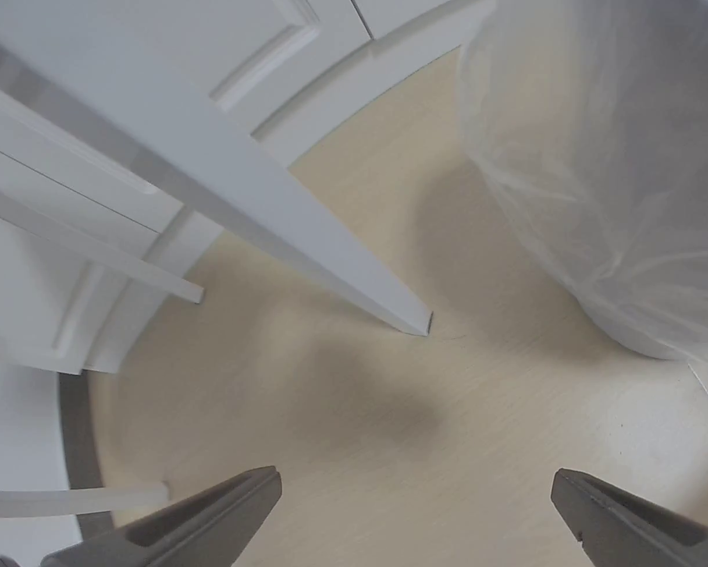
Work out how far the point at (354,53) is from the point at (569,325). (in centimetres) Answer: 42.1 cm
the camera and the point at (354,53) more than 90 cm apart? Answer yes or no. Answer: no
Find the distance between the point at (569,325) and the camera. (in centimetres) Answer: 20.6 cm
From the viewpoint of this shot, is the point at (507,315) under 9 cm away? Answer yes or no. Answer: no
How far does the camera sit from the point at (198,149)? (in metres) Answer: 0.085 m
